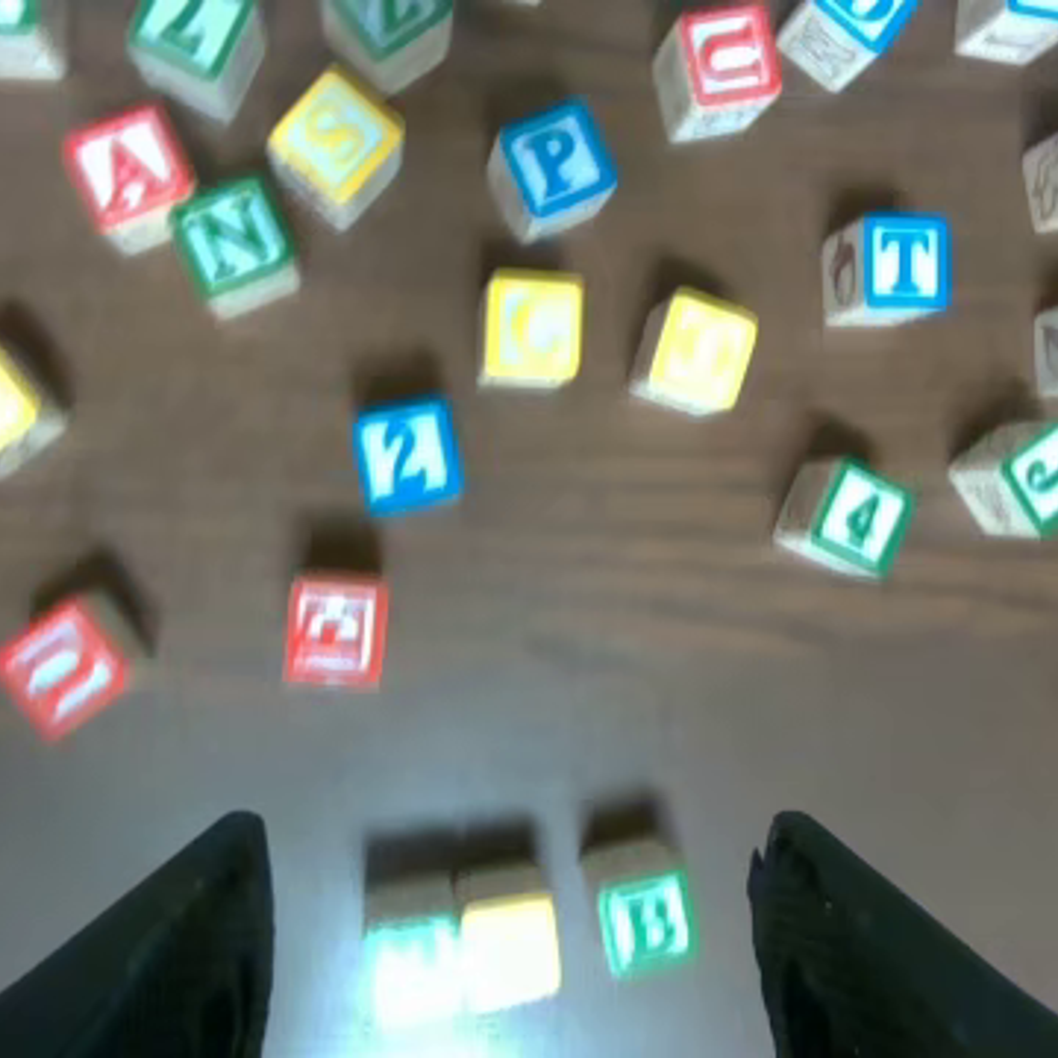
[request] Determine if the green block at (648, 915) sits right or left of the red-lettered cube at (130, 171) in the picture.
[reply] right
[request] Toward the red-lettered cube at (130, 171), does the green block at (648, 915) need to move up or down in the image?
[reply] up
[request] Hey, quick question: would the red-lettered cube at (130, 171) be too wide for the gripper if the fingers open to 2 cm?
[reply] yes
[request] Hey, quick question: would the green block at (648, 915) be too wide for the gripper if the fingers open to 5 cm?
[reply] no
